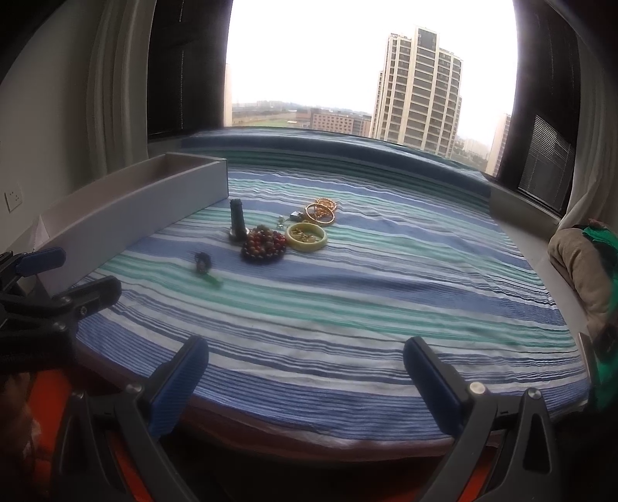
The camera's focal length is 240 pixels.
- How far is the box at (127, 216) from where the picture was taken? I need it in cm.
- roughly 35 centimeters
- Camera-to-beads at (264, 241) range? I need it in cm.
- roughly 40 centimeters
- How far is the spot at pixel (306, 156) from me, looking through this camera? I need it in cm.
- roughly 76 centimeters
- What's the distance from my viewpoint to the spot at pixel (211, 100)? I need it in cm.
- roughly 78 centimeters
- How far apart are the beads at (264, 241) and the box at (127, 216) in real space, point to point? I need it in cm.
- roughly 27 centimeters
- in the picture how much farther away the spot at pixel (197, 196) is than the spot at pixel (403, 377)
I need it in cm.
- roughly 25 centimeters
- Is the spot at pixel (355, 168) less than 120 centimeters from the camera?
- yep
